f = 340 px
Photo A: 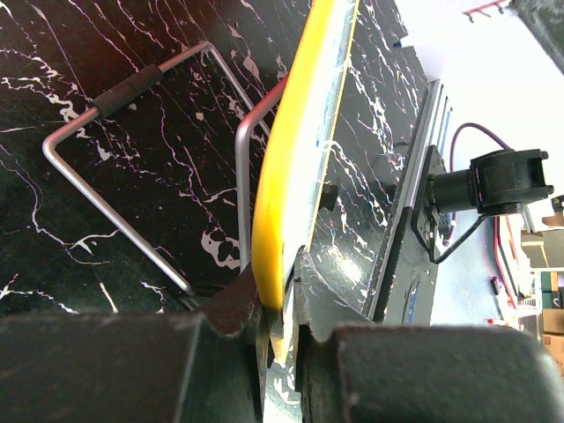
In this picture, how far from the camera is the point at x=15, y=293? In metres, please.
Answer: 0.153 metres.
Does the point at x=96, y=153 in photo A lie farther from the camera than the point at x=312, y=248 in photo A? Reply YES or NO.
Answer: NO.
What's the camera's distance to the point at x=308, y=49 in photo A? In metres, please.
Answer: 0.074 metres.
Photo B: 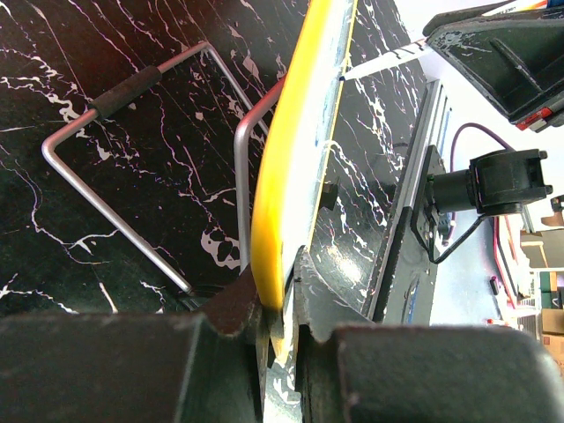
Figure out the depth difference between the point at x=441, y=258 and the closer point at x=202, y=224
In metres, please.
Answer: 0.295 metres.
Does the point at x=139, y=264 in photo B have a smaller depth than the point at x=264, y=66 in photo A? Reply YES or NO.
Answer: YES.
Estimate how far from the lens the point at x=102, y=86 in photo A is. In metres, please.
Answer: 0.196 metres.
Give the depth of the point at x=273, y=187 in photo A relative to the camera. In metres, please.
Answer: 0.072 metres.
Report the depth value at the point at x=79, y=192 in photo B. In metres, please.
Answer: 0.180 metres.
